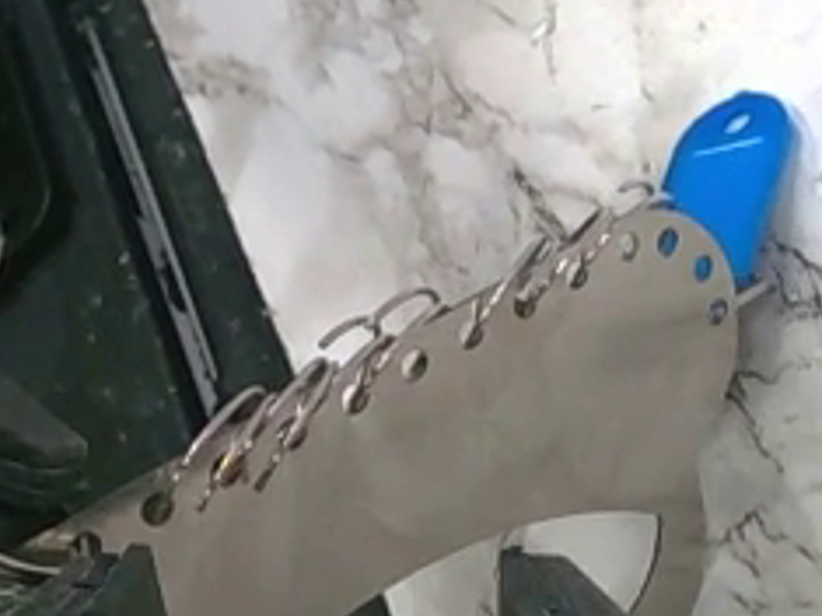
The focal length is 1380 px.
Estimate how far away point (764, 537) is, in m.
0.222
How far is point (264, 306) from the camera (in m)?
0.319
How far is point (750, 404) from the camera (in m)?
0.230
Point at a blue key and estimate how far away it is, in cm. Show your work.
Location: (729, 162)
Endpoints: (669, 164), (773, 195)
Span in pixels = sqrt((773 - 669)**2 + (195 - 164)**2) = 109 px
Physical span ~ 1.9 cm
Depth = focal length * physical span / span in pixels = 1380 * 1.9 / 109 = 24.1 cm
